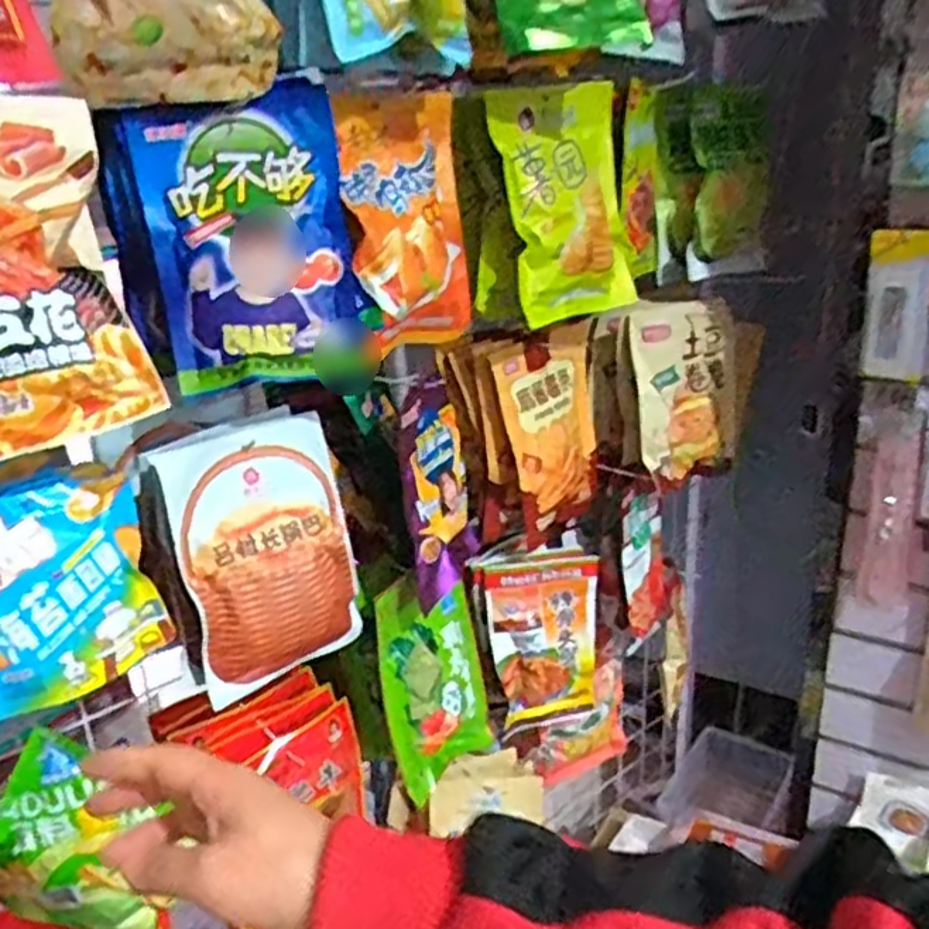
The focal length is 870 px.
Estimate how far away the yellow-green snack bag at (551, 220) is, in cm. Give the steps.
Edge pixels: (545, 86), (571, 319)
Real span ≈ 25.2 cm
Span in the image = √((571 − 545)² + (319 − 86)²) = 234 px
Distance = focal length × real span / span in the image = 870 × 25.2 / 234 = 93.7 cm
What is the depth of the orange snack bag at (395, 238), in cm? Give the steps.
Edge pixels: (390, 91), (415, 343)
Real span ≈ 24.0 cm
Span in the image = √((415 − 390)² + (343 − 91)²) = 253 px
Distance = focal length × real span / span in the image = 870 × 24.0 / 253 = 82.5 cm
